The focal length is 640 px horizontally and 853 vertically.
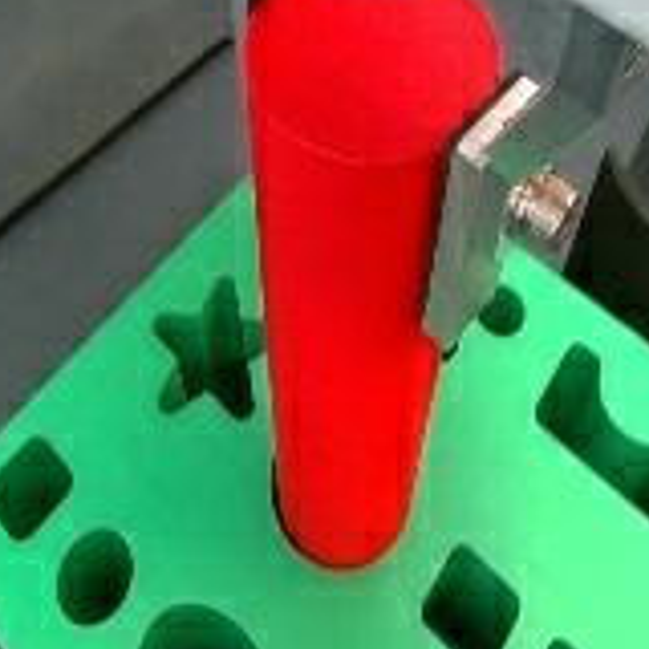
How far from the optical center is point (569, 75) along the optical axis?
100 mm

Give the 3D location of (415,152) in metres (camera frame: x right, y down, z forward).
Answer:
(0.016, -0.022, 0.110)

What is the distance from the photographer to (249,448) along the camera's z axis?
242mm

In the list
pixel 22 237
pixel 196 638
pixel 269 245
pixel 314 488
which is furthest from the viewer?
pixel 22 237

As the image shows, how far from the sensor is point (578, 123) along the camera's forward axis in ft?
0.344

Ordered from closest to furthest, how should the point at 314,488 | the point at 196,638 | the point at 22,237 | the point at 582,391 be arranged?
the point at 314,488 → the point at 196,638 → the point at 582,391 → the point at 22,237

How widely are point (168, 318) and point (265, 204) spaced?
153 millimetres

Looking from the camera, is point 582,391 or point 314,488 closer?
point 314,488

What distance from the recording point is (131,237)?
0.355m

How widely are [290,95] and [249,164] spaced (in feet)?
0.890

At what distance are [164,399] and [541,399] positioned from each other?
5.97 inches

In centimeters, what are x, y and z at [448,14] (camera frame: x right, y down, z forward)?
(2.5, -4.6, 12.8)

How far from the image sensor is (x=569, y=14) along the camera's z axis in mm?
96

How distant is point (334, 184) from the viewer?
0.371 ft

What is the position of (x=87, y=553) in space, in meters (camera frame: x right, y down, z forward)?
(-0.087, 0.063, 0.231)

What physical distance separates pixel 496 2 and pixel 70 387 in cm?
35.8

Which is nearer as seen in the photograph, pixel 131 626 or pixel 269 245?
pixel 269 245

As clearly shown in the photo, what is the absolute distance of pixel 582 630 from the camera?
8.31 inches

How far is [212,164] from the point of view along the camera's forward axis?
38.1cm

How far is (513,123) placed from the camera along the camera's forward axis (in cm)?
10.8

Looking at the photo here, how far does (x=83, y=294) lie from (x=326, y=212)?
254 millimetres

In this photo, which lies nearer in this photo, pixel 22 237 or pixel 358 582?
pixel 358 582

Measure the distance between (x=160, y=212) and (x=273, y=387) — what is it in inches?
8.38
